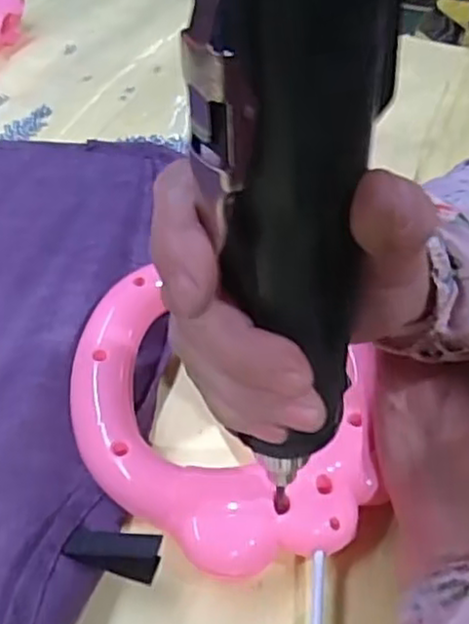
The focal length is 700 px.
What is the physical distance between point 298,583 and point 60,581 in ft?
0.334

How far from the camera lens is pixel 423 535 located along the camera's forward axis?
11.61 inches

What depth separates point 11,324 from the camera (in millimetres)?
393

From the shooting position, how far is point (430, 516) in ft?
0.960

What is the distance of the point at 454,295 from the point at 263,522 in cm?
12.5

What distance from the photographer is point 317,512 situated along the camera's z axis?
12.56 inches

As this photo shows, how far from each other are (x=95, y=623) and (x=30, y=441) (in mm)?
88

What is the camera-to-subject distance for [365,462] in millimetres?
338

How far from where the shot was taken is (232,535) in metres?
0.312

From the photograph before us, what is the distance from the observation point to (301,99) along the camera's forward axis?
0.551ft

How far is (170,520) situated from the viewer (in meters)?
0.315

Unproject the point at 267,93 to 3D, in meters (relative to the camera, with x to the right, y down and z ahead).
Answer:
(0.008, -0.052, 0.164)

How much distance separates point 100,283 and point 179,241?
0.229m

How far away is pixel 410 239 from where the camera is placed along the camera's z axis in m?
0.218

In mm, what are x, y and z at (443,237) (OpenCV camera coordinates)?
(81, -30, 282)

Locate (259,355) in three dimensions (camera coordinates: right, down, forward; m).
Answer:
(0.007, 0.012, 0.212)
